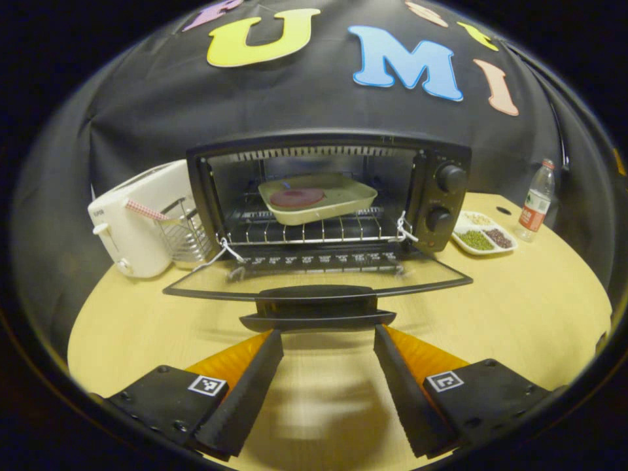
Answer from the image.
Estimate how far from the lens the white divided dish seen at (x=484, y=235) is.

Estimated at 12.5 inches.

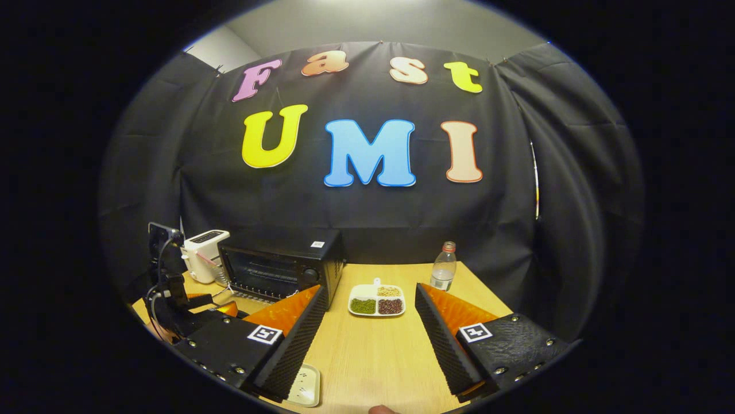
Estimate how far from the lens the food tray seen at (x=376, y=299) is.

Estimated at 17.7 inches.

